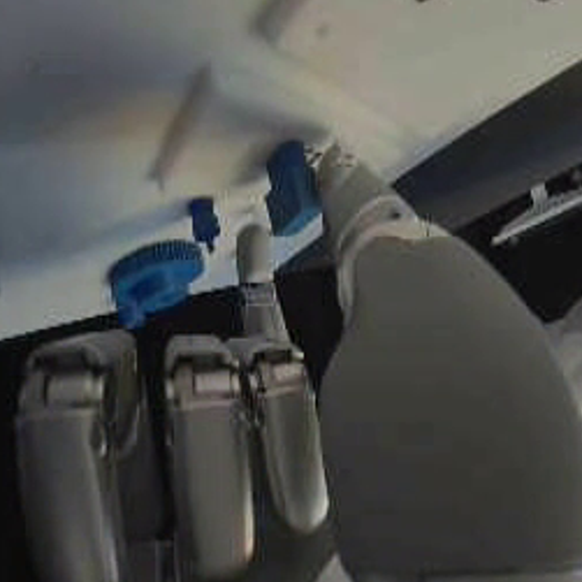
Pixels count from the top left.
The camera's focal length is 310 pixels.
- What is the true 3D distance from the spot at (x=576, y=186) to the spot at (x=499, y=100)? Roughly is fine.
- 1377mm or so.
- What is the true 3D distance from the spot at (x=91, y=124) to the spot at (x=179, y=265)? Roughly is fine.
- 102mm or so.
- What is the true 3D distance from the spot at (x=409, y=12) to the spot at (x=413, y=35)? Roughly is fine.
- 11mm or so.
- Depth reading at the spot at (x=179, y=265)? Roughly is fine.
- Estimated at 180mm.
